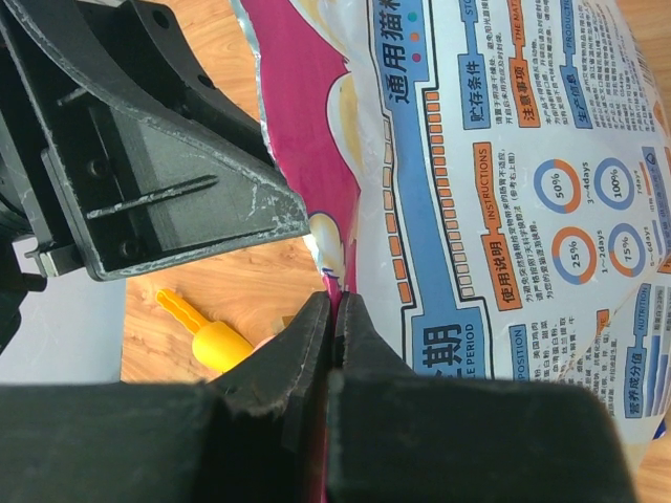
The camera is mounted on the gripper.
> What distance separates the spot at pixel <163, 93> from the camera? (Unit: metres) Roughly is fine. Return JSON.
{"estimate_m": 0.17}
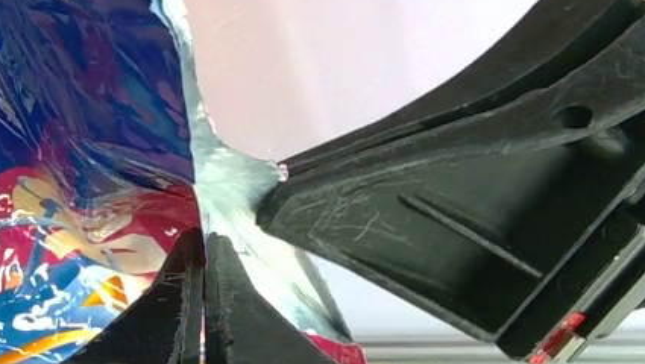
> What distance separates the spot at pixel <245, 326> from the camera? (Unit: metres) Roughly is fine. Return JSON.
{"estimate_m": 0.09}
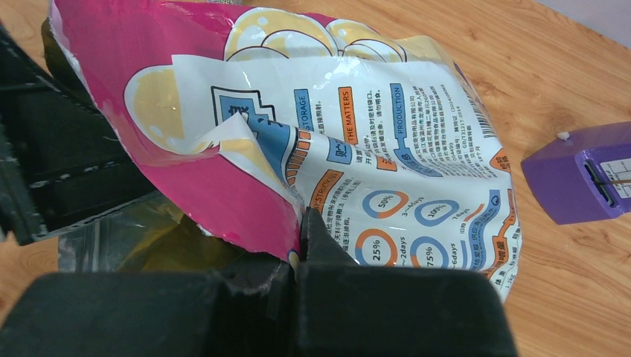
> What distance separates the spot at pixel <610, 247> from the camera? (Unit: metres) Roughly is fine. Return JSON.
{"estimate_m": 0.41}
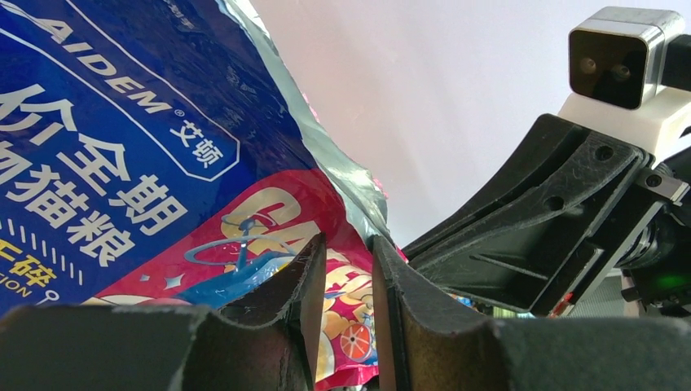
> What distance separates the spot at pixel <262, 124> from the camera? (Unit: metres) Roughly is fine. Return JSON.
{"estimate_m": 0.11}
